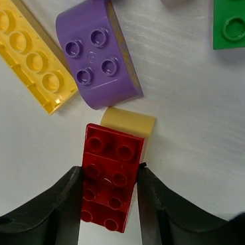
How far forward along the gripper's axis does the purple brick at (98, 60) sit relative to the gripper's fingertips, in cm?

4.2 centimetres

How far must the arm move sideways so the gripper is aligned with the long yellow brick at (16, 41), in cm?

5.9 centimetres left

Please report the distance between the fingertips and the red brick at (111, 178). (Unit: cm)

0.6 centimetres

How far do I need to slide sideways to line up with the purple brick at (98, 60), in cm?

0.7 centimetres left

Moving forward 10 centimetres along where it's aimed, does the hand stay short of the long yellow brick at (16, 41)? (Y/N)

N

